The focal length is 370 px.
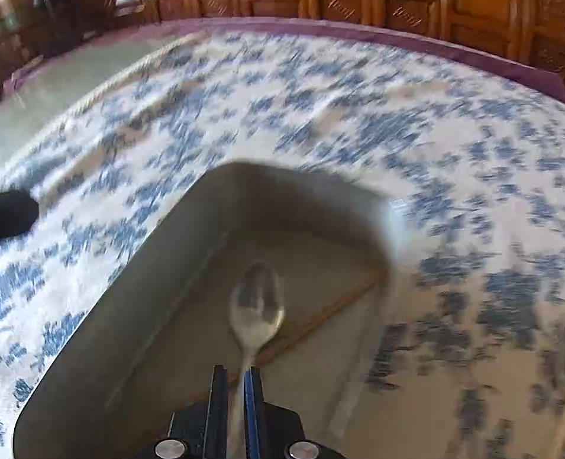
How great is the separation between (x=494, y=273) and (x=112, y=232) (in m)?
0.284

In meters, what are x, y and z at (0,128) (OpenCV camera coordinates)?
(-0.488, -0.208, 0.493)

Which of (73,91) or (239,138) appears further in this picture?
(73,91)

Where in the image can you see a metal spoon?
[257,304]

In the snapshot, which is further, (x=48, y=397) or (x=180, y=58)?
(x=180, y=58)

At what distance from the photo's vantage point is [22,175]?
345 mm

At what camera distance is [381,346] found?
0.189m

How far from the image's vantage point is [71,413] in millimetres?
137

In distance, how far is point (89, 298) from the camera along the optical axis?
220 millimetres

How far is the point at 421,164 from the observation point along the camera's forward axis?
302 millimetres

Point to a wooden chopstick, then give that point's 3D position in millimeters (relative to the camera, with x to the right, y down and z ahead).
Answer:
(326, 310), at (26, 46, 206)

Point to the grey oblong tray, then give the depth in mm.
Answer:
(142, 297), 181 mm

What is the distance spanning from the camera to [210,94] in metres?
0.424

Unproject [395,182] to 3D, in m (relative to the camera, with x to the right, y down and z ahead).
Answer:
(0.092, -0.040, 0.286)

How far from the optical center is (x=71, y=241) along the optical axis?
26.1cm

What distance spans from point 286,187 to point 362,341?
0.332ft

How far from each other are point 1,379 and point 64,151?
28.5 cm

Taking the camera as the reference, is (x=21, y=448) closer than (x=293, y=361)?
Yes

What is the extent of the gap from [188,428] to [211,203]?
156mm

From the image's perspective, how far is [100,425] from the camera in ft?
0.510
